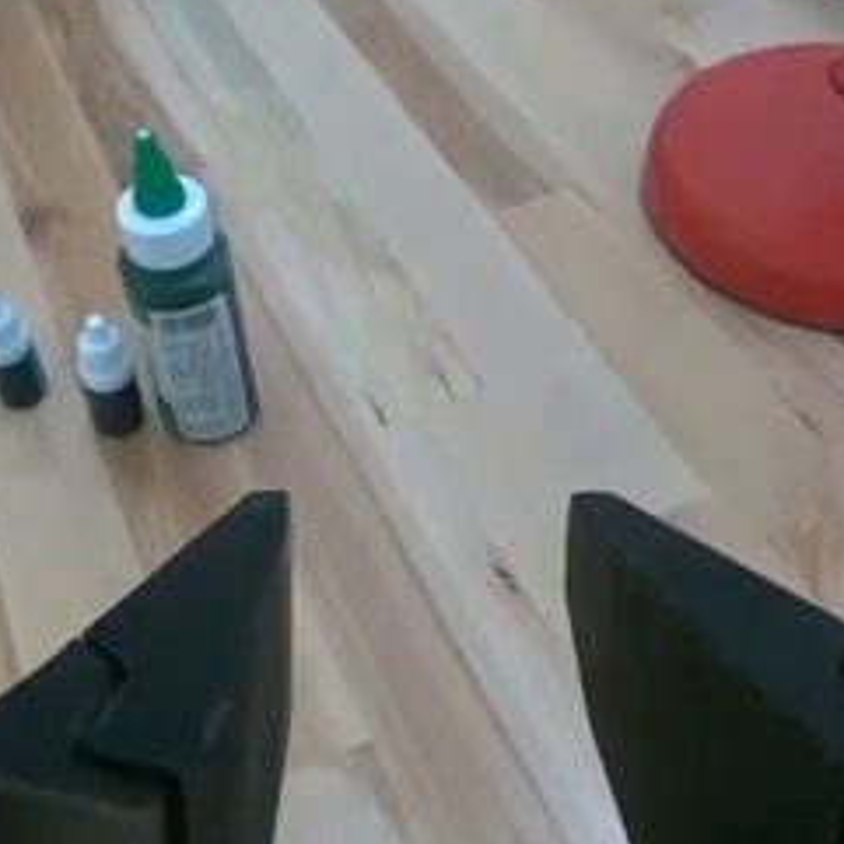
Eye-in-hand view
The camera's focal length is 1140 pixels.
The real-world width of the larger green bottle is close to 3.2 centimetres.
